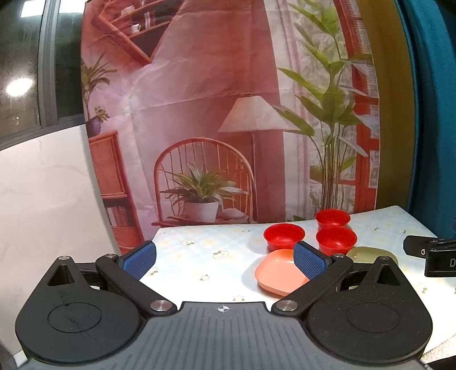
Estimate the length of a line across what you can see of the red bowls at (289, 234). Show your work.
Real span ≈ 11.7 cm
Endpoints: (264, 238), (305, 233)
Span in the image = √((305 − 264)² + (238 − 233)²) = 41 px
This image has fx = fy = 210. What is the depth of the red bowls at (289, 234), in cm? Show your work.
Depth = focal length × real span ÷ span in the image = 210 × 11.7 ÷ 41 = 59.9 cm
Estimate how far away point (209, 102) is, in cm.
70.7
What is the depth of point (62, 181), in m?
0.854
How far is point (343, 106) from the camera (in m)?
0.625
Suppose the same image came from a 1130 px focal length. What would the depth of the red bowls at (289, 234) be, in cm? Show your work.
Depth = focal length × real span ÷ span in the image = 1130 × 11.7 ÷ 41 = 322.5 cm
